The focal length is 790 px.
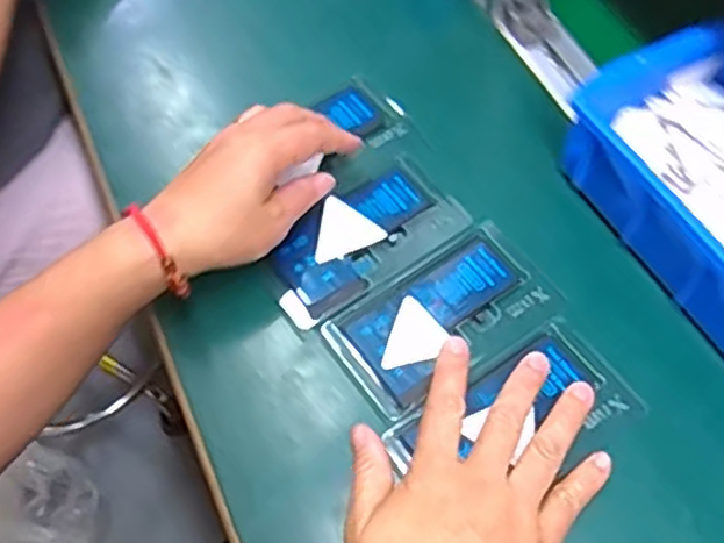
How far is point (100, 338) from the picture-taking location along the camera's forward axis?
41.6cm

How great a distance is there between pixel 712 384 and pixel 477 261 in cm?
14.5

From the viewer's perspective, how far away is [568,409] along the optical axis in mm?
407

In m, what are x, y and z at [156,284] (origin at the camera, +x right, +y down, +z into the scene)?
(-0.109, 0.007, 0.415)

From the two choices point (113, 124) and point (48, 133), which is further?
point (48, 133)

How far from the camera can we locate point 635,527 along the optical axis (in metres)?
0.393

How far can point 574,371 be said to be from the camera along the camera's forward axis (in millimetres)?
430

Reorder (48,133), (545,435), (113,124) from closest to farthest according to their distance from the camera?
(545,435) < (113,124) < (48,133)

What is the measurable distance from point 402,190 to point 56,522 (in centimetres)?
74.0

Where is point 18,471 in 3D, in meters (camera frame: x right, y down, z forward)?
(-0.450, 0.261, 1.015)

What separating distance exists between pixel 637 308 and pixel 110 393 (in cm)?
82.7

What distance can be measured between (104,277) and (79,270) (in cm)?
1.5

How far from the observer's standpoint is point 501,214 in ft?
1.624

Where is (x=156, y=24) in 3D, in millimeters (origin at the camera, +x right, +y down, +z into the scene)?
(-152, -182, 583)

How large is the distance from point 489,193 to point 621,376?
14.3 centimetres

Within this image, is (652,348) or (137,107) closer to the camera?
(652,348)

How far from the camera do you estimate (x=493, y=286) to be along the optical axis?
0.459 metres

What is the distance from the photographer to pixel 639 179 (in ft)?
1.430

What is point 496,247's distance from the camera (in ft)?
1.561

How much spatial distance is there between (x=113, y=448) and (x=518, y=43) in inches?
33.92

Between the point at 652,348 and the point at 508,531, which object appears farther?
the point at 652,348

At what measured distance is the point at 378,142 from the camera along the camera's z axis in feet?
1.689

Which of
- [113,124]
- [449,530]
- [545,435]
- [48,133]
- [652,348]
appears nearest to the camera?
[449,530]
